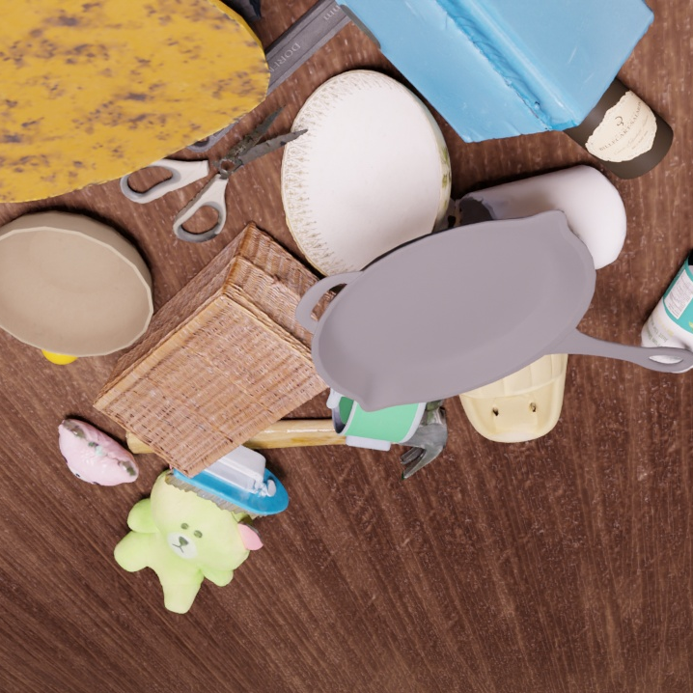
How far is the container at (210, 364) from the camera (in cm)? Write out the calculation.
Edge pixels: (142, 443), (316, 275)
Physical size ≈ 20.5 cm
Apparent size = sqrt((316 - 142)^2 + (443 - 275)^2) = 242 px
Focal length ≈ 890 px
Depth = focal length * physical size / apparent size = 890 * 20.5 / 242 = 75.4 cm
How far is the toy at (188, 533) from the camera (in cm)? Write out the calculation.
Edge pixels: (139, 501), (230, 582)
Physical size ≈ 14.0 cm
Apparent size = sqrt((230 - 139)^2 + (582 - 501)^2) = 122 px
Depth = focal length * physical size / apparent size = 890 * 14.0 / 122 = 102.1 cm
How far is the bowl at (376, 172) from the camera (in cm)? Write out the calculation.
Edge pixels: (356, 69), (356, 271)
Physical size ≈ 14.2 cm
Apparent size = 271 - 69 = 202 px
Depth = focal length * physical size / apparent size = 890 * 14.2 / 202 = 62.6 cm
